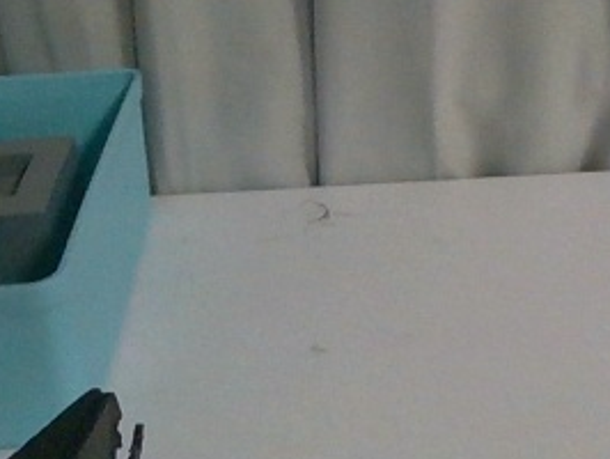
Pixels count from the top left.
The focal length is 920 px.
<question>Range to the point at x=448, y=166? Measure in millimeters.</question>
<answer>Roughly 654 mm.</answer>
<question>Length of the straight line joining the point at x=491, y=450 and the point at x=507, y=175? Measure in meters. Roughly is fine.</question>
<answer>Roughly 0.27 m in a straight line.</answer>
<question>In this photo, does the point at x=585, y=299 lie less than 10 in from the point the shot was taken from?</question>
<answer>no</answer>
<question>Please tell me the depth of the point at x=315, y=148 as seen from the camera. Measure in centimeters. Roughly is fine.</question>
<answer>Looks like 65 cm.</answer>
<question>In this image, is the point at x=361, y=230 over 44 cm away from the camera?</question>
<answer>yes</answer>
